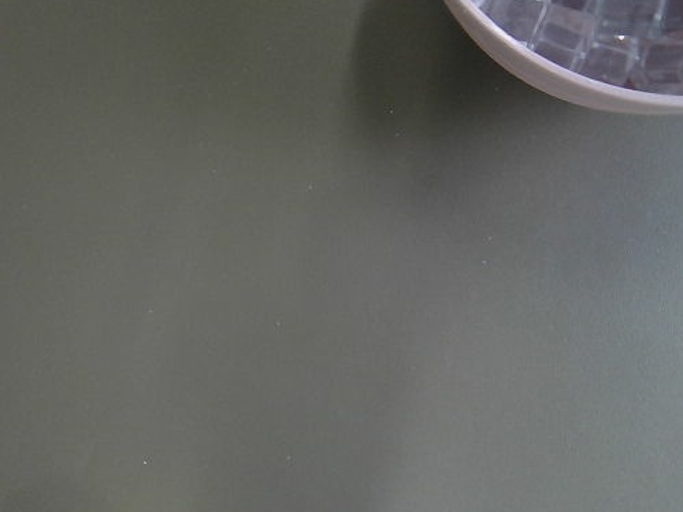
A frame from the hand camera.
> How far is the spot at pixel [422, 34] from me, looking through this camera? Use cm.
31.0
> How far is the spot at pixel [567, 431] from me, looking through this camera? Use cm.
29.2
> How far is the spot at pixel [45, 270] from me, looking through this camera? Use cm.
32.4
